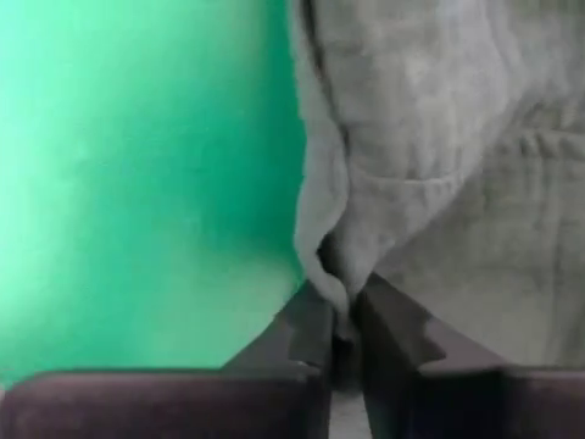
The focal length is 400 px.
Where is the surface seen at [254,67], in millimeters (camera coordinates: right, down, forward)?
(-10, -38, 99)

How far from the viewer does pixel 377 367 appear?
0.247ft

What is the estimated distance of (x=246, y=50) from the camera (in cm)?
9.8

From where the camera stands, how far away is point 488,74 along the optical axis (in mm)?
106

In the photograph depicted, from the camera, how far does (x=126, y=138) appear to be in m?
0.10

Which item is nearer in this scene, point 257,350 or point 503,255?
point 257,350

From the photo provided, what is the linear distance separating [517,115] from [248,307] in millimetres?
100

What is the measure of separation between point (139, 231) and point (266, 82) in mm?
53

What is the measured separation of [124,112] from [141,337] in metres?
0.07

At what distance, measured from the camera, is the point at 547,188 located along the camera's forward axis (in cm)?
12.0

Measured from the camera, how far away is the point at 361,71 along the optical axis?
0.09 m

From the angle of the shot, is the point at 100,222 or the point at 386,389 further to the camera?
the point at 100,222

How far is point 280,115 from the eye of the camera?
4.09 inches

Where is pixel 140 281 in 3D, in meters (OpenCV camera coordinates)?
(-0.044, 0.018, 0.115)

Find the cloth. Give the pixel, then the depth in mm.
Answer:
[490,183], 119 mm

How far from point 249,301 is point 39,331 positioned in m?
0.06

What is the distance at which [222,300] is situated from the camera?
12.0cm

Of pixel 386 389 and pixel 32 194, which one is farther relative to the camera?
pixel 32 194
